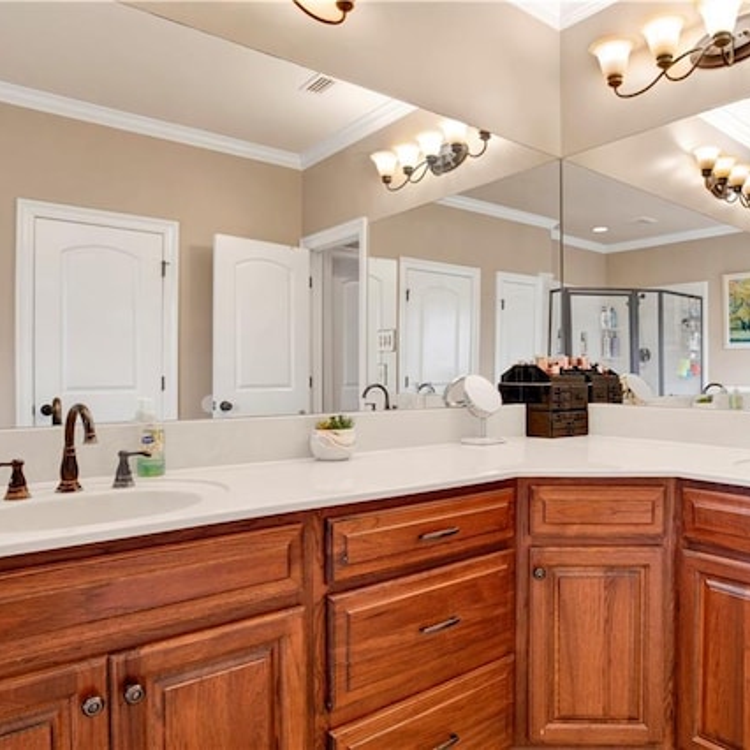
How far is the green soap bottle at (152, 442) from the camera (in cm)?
160.4
